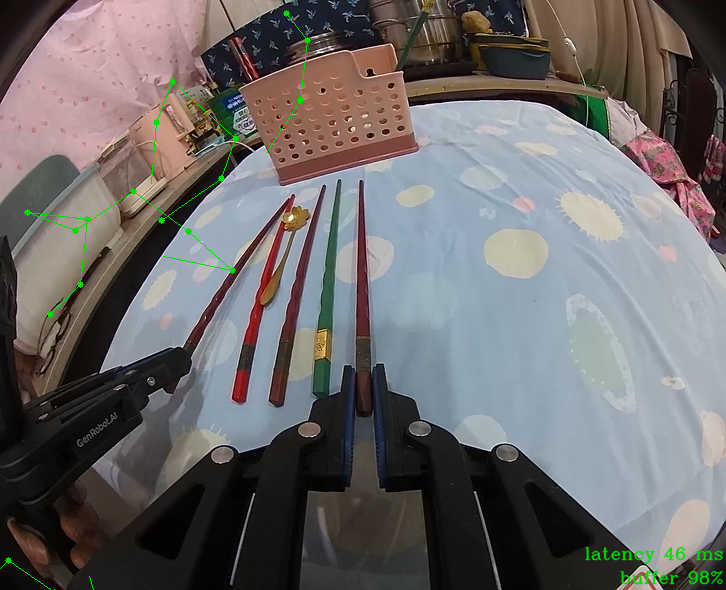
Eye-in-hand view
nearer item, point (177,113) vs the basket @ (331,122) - The basket @ (331,122)
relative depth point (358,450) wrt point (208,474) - 6 centimetres
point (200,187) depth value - 57 centimetres
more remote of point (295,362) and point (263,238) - Point (263,238)
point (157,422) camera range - 15 centimetres
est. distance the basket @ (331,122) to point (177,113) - 64 centimetres
